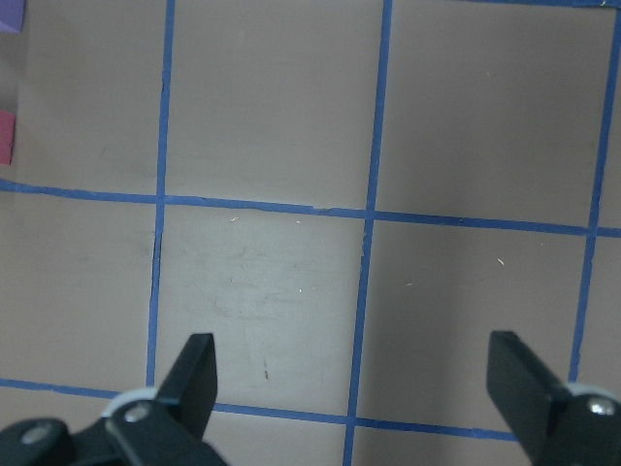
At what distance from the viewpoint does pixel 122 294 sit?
52.4 centimetres

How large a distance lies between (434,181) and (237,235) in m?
0.225

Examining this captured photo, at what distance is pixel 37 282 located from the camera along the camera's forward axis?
1.737 ft

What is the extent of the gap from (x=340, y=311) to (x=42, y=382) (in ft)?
1.201

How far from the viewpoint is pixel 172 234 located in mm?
515

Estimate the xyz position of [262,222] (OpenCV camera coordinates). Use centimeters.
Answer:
(-6.3, -1.0, 50.7)

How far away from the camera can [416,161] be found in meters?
0.491

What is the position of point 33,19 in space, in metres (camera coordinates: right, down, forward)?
(-0.322, -0.239, 0.509)

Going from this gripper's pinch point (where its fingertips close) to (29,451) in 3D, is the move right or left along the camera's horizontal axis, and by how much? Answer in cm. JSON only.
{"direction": "left", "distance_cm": 6.7}

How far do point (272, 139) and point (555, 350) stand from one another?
1.272ft

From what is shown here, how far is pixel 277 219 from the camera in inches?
19.91

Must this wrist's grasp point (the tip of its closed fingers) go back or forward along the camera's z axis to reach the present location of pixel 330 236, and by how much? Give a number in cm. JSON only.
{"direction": "forward", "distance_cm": 34.4}

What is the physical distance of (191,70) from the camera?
1.641ft

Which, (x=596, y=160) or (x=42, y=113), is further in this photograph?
(x=42, y=113)

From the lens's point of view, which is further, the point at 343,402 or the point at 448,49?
the point at 343,402

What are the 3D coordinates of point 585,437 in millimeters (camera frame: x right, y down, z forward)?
(52, 40, 88)

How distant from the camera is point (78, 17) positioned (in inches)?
19.88

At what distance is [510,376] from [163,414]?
9.2 centimetres

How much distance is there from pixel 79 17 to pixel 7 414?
47.3 centimetres

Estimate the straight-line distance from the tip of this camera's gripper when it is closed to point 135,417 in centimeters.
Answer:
8.1

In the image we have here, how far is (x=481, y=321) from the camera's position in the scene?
1.635ft

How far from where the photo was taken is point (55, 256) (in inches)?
20.70

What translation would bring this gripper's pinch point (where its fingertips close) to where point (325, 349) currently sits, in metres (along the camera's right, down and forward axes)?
(-0.004, 0.094, 0.353)

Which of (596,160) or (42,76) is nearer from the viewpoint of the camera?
(596,160)

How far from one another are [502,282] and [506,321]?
4.3cm
